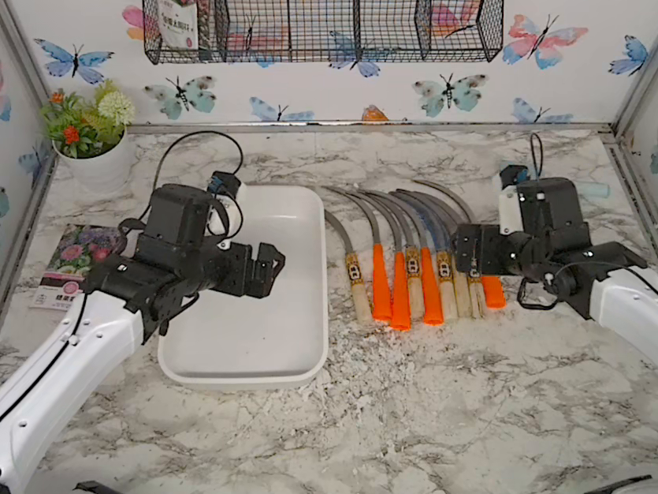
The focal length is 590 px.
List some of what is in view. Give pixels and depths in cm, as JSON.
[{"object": "potted artificial flower plant", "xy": [90, 135], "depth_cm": 102.6}]
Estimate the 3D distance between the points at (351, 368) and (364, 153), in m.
0.449
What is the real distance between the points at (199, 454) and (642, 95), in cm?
104.0
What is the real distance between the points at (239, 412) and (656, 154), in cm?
92.3
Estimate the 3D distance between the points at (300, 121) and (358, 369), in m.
0.568
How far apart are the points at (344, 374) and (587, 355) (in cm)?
37.9
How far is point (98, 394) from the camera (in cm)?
88.5
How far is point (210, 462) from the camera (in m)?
0.829
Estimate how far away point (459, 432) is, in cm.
85.3
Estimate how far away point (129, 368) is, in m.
0.910
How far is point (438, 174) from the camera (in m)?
1.159
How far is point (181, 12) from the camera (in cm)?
92.6
